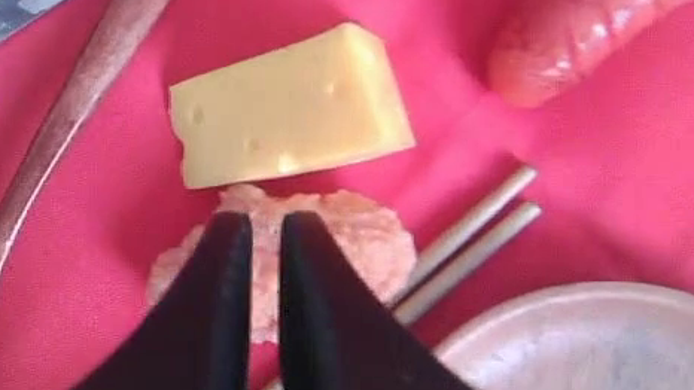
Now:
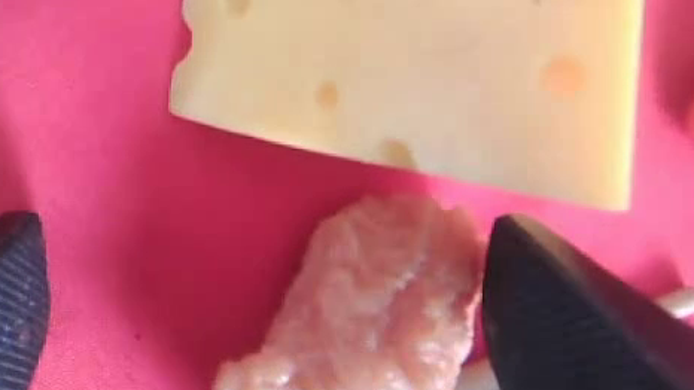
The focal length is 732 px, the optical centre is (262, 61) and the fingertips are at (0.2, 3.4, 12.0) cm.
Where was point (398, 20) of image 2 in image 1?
[270, 93]
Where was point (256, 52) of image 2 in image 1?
[215, 138]
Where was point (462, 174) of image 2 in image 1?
[329, 160]
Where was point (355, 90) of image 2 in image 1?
[265, 138]
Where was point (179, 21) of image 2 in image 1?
[174, 138]
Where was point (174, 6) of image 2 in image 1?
[169, 130]
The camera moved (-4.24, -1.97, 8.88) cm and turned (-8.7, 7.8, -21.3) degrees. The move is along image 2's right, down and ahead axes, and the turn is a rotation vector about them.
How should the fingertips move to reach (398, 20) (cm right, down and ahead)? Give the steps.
In image 1: (270, 93)
Lens distortion: small
Without the rotation = (270, 93) rotated by (8.7, -7.8, 21.3) degrees = (180, -34)
Shift in x = 180 - 398 = -218 px
Pixels from centre = 180 - 262 = -82 px
Depth = (focal length × move right - pixels from centre × move ahead) / shift = (732 × (-4.24) - (-82) × 8.88) / (-218) = (-3103.68 - (-728.16)) / (-218) = -2375.52 / (-218) = 10.9 cm
Right of the camera = (x - centre x) × depth / focal length = (398 - 262) × 10.9 / 732 = 2.0 cm
Down from the camera = (y - centre y) × depth / focal length = (20 - 61) × 10.9 / 732 = -0.6 cm
From the fingertips = (right, down, depth) - fingertips = (2.0, -0.6, 10.9) - (0.2, 3.4, 12.0) = (1.8, -4.0, -1.1) cm
Between the fingers? no
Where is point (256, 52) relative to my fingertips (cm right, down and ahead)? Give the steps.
In image 1: (215, 138)
Lens distortion: small
Without the rotation = (215, 138) rotated by (8.7, -7.8, 21.3) degrees = (111, -12)
Shift in x = 111 - 256 = -145 px
Pixels from centre = 111 - 262 = -151 px
Depth = (focal length × move right - pixels from centre × move ahead) / shift = (732 × (-4.24) - (-151) × 8.88) / (-145) = (-3103.68 - (-1340.88)) / (-145) = -1762.8 / (-145) = 12.2 cm
Right of the camera = (x - centre x) × depth / focal length = (256 - 262) × 12.2 / 732 = -0.1 cm
Down from the camera = (y - centre y) × depth / focal length = (52 - 61) × 12.2 / 732 = -0.1 cm
From the fingertips = (right, down, depth) - fingertips = (-0.1, -0.1, 12.2) - (0.2, 3.4, 12.0) = (-0.3, -3.5, 0.2) cm
Between the fingers? no
